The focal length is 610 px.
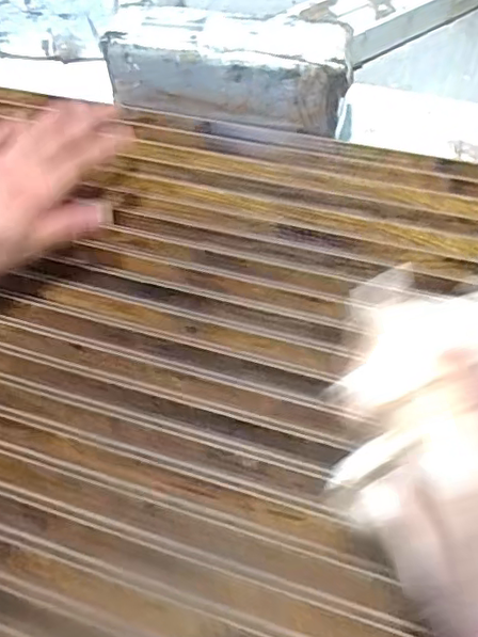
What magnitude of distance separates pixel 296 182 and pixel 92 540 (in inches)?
11.58

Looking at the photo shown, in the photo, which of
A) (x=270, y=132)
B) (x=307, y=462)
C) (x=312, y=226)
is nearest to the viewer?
(x=307, y=462)

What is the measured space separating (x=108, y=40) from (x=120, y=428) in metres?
0.331

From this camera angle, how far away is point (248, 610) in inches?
12.56

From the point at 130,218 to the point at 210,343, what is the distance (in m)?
0.128

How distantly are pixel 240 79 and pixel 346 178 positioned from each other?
0.120 meters

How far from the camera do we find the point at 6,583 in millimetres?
327

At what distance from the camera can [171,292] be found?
42.3 cm

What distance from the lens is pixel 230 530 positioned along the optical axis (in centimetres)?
34.1

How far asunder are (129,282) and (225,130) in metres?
0.177

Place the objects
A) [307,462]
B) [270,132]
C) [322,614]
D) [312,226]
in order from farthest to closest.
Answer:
[270,132] → [312,226] → [307,462] → [322,614]

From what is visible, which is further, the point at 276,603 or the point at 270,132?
the point at 270,132

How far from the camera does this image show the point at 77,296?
0.424 meters

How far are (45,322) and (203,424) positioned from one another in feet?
0.433

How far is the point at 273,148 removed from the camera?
19.79 inches

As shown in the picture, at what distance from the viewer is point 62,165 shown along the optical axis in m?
0.395

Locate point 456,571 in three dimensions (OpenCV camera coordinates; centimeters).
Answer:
(7.3, 8.5, 22.3)

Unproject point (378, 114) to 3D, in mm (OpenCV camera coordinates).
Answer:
(134, -196, 586)

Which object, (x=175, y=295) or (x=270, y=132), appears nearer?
(x=175, y=295)

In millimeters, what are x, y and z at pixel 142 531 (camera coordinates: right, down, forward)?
(-53, 114, 340)

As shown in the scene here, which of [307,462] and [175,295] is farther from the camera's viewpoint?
[175,295]

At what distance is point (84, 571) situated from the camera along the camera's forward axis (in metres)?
0.329

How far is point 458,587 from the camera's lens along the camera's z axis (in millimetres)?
221
